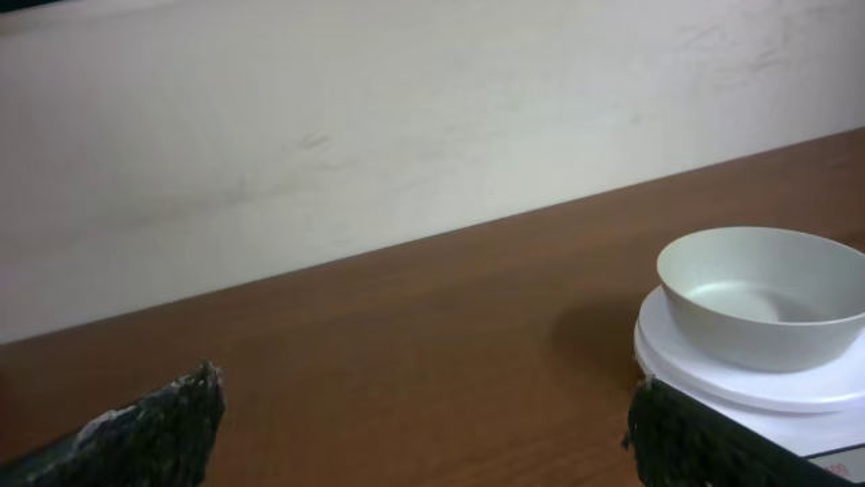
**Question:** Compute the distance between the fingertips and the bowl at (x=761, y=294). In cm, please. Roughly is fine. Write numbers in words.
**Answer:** Thirty-four centimetres.

